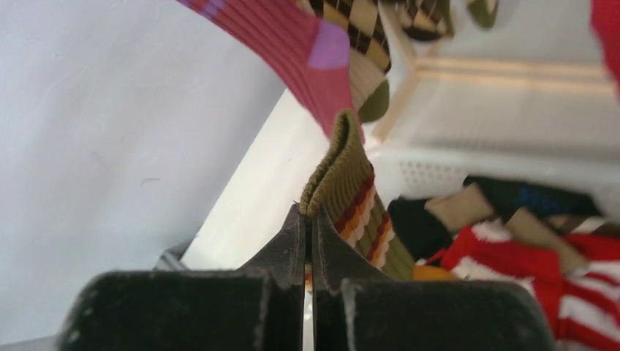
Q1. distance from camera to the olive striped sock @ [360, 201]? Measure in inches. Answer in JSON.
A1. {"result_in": 6.3}

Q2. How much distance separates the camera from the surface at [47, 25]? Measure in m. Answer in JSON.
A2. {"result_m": 0.473}

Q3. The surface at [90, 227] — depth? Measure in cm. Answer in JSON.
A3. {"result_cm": 58.2}

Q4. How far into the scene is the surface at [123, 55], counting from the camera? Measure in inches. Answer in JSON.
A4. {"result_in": 21.6}

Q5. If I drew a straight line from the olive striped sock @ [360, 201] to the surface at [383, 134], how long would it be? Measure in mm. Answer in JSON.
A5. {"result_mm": 365}

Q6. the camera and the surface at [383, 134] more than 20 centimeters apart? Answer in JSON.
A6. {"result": true}

